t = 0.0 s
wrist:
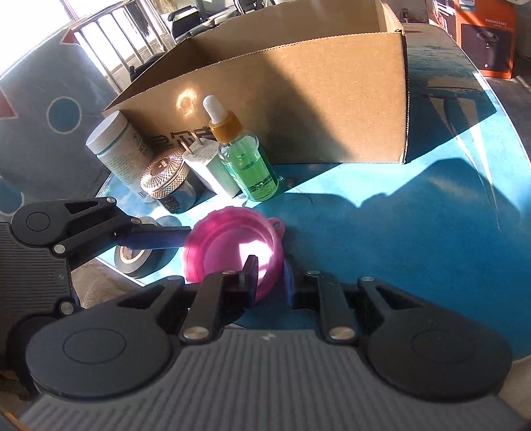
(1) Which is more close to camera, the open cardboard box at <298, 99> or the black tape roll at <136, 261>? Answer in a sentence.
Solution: The open cardboard box is closer to the camera.
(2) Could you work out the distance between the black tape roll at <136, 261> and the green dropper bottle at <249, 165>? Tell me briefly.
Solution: ~142 millimetres
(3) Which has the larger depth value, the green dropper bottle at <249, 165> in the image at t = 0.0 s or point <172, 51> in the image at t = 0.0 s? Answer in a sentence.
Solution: I think point <172, 51> in the image at t = 0.0 s.
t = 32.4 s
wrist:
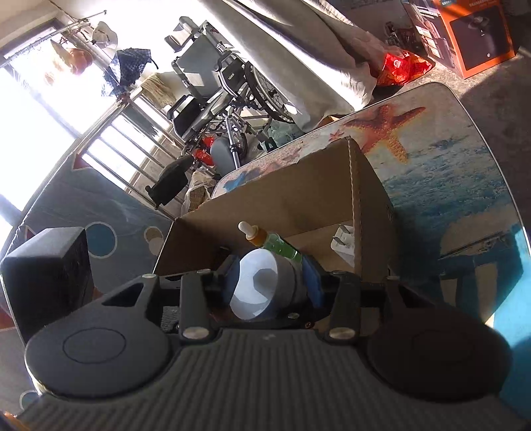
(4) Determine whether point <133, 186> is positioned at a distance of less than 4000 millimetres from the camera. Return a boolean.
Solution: true
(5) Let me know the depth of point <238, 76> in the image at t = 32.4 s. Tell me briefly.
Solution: Roughly 1347 millimetres from the viewpoint.
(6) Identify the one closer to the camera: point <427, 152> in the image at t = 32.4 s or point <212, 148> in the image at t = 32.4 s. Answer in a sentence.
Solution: Point <427, 152> in the image at t = 32.4 s is nearer the lens.
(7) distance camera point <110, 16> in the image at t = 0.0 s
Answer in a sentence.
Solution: The depth is 1073 millimetres.
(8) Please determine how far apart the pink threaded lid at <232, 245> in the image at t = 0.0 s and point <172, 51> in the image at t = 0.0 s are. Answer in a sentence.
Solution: It comes to 330 millimetres.
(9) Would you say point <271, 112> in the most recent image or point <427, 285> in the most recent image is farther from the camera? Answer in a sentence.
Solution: Point <271, 112> in the most recent image sits farther back.
